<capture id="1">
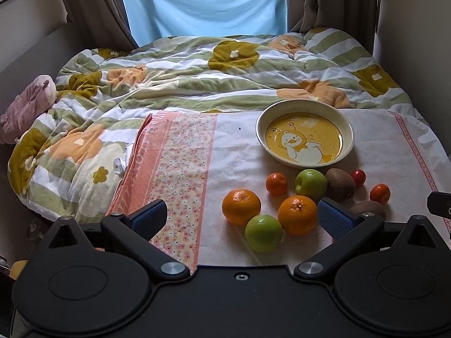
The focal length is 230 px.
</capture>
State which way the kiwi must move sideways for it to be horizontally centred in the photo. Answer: left
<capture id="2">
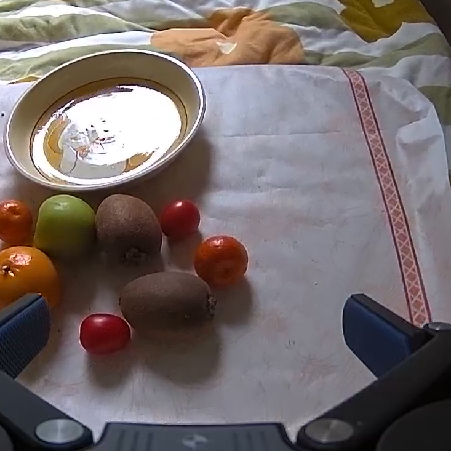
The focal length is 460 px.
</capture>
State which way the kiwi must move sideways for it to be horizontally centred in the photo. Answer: right
